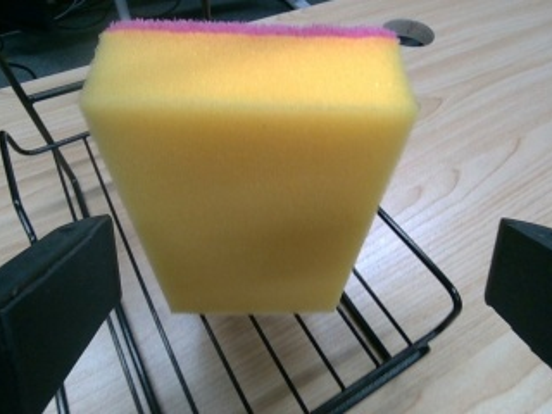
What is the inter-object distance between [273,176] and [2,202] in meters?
0.220

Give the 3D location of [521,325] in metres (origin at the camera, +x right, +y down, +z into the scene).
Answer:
(0.053, 0.026, 0.082)

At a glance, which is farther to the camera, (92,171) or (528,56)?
(528,56)

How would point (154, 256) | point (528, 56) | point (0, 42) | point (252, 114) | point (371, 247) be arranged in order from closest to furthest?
1. point (252, 114)
2. point (154, 256)
3. point (371, 247)
4. point (528, 56)
5. point (0, 42)

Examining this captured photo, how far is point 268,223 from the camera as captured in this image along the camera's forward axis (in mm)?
105

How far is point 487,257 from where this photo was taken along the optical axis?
0.722ft

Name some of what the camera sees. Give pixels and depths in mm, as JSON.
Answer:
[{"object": "sponge", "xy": [247, 163], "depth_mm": 86}]

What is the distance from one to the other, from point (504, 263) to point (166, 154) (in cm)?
8.0

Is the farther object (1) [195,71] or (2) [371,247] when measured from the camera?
(2) [371,247]

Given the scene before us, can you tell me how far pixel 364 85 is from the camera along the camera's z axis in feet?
0.258

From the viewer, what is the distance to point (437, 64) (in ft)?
1.083

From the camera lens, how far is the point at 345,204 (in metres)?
0.099

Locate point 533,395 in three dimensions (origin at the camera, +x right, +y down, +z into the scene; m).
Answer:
(0.121, 0.089, 0.178)

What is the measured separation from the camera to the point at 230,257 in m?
0.118

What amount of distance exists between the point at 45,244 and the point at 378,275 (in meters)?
0.175

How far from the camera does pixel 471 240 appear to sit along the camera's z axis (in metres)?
0.226

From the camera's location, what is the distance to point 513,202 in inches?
9.61

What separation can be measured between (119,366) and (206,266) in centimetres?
9.6
